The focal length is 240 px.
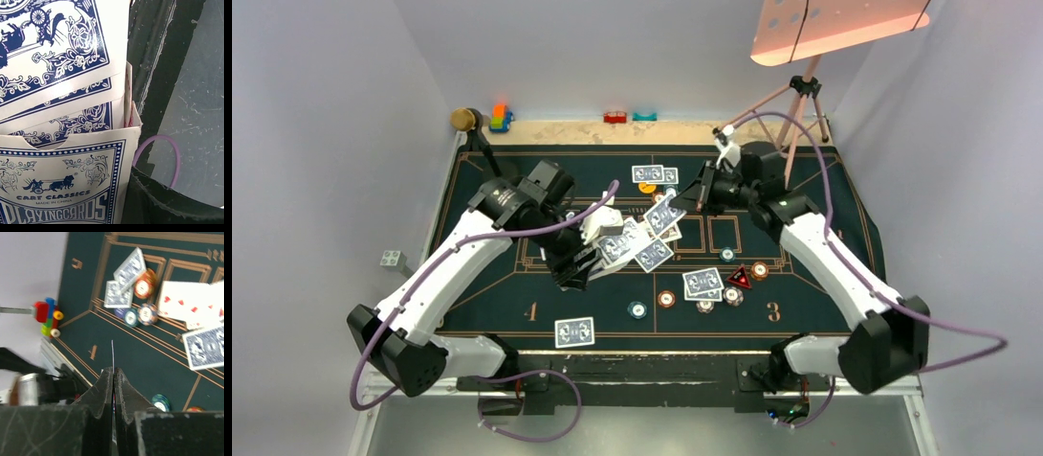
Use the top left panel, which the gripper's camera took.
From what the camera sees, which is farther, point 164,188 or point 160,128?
point 160,128

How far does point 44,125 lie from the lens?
0.282 feet

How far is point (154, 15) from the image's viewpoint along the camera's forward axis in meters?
0.36

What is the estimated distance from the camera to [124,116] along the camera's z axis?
0.10 meters

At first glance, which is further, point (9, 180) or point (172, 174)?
point (172, 174)

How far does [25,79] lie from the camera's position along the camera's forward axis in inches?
3.05

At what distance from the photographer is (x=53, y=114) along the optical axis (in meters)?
0.09

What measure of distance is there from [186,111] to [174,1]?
0.565 feet

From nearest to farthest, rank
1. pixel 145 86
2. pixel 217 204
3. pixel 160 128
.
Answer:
1. pixel 145 86
2. pixel 160 128
3. pixel 217 204

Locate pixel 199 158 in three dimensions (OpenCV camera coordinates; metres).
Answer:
(0.157, 0.086, 0.465)

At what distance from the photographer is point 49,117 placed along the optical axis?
86 millimetres

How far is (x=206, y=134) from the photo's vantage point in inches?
17.94

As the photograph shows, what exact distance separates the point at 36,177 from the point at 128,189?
0.124ft

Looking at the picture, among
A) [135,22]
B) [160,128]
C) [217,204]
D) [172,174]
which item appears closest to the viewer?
[135,22]

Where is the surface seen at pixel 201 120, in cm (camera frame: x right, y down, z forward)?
(15.2, 1.6, 44.3)

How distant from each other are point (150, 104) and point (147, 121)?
29 mm

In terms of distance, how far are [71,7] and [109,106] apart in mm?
38

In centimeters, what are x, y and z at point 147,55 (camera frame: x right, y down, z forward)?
(5.1, -8.5, 37.3)

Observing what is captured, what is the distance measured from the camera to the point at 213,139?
0.47m

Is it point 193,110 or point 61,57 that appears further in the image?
point 193,110

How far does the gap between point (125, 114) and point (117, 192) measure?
3.2 cm

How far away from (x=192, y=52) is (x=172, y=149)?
16.2cm

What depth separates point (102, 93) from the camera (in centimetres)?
9.0
